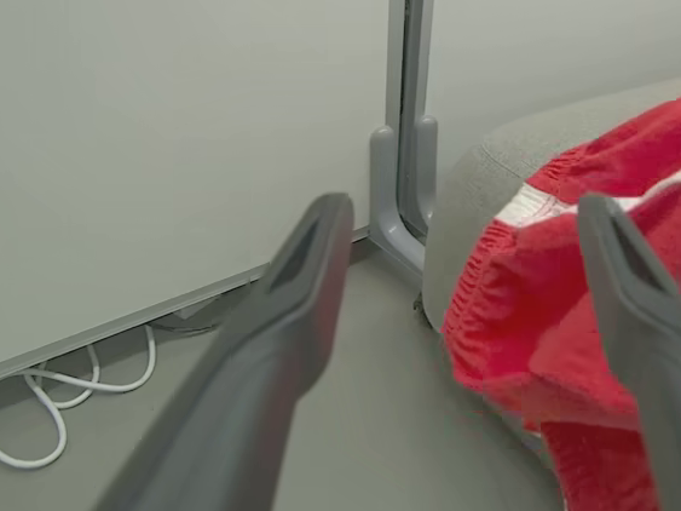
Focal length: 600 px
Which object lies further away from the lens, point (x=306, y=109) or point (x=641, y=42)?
point (x=641, y=42)
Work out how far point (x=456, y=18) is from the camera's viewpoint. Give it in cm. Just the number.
79.3
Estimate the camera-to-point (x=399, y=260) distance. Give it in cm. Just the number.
89.3
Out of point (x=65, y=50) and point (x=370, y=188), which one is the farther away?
point (x=370, y=188)
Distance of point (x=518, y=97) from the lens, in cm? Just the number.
94.4
